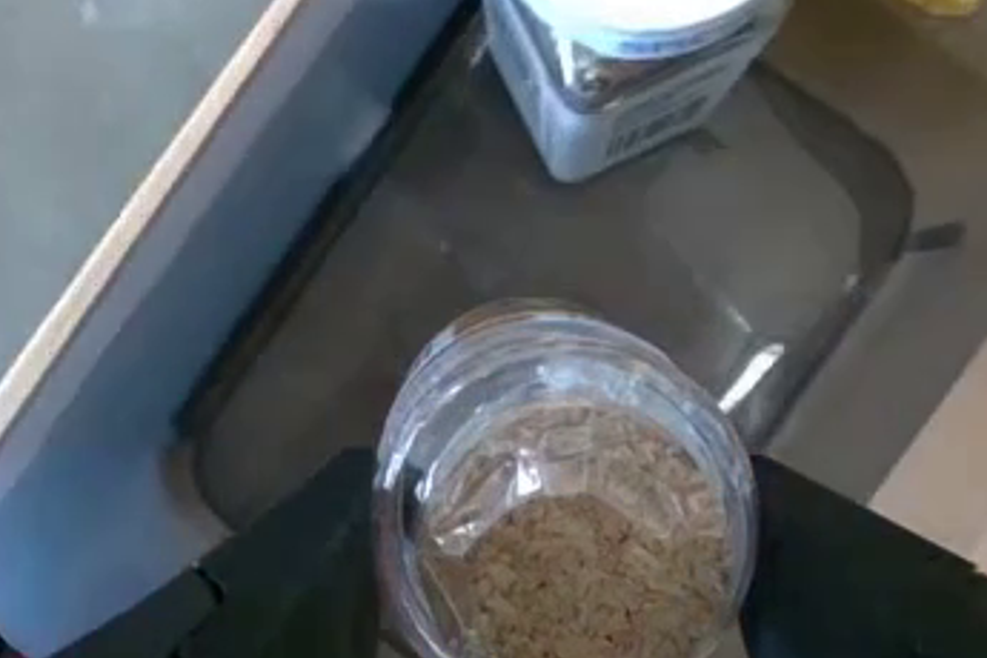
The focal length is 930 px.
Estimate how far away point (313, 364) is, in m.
0.239
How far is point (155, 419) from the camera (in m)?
0.224
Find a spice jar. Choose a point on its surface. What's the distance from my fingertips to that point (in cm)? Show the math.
Where the fingertips would meet: at (557, 490), depth ≈ 11.0 cm
Spice jar: at (562, 482), depth ≈ 8.5 cm
Ahead = object depth - fingertip depth = 8.5 - 11.0 = -2.5 cm
Right of the fingertips ≈ -0.2 cm
Down from the fingertips ≈ -0.5 cm
Distance = sqrt(ahead^2 + right^2 + down^2) = sqrt((-2.5)^2 + (-0.2)^2 + (-0.5)^2) = 2.6 cm
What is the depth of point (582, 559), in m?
0.084
